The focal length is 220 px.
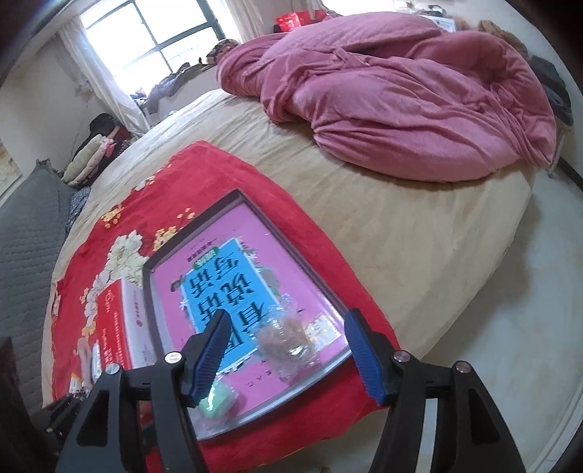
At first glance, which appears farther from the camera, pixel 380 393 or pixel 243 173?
pixel 243 173

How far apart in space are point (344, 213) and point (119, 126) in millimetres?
2648

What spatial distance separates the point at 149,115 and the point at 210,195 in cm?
261.0

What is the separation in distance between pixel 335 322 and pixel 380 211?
0.164 m

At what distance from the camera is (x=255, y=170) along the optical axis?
0.411m

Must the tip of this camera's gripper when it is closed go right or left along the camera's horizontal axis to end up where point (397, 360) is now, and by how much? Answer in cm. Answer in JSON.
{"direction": "right", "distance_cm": 4.1}

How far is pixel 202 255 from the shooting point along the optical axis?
338 millimetres

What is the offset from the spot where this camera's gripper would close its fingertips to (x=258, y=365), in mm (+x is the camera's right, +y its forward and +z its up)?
(-35, 93, -86)

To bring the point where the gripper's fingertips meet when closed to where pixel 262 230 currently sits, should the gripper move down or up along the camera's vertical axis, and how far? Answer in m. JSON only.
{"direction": "up", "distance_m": 0.071}

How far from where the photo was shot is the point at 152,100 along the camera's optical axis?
183.1cm

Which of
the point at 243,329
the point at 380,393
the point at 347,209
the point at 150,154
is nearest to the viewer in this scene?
the point at 380,393

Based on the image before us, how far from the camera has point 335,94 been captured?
0.961 feet

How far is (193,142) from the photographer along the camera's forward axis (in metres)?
0.687

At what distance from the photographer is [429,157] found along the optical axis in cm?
25.0

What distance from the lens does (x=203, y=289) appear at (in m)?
0.302

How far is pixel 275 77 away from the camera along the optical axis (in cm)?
47.7

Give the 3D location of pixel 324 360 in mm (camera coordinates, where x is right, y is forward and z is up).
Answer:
(35, 206, -106)

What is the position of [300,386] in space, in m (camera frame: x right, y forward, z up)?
(0.010, 0.184, -0.124)

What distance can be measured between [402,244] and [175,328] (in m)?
0.330

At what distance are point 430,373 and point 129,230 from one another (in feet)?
2.131

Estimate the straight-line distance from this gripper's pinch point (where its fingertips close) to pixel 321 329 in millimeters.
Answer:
110

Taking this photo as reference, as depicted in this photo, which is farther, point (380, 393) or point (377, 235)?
point (377, 235)

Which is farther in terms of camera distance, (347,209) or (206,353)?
(347,209)

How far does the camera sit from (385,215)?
0.282m

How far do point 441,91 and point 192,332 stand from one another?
0.572 meters

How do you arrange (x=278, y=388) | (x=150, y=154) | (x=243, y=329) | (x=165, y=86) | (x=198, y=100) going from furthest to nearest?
(x=165, y=86), (x=198, y=100), (x=150, y=154), (x=243, y=329), (x=278, y=388)

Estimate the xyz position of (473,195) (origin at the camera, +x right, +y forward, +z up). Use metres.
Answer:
(0.287, 0.250, 0.092)
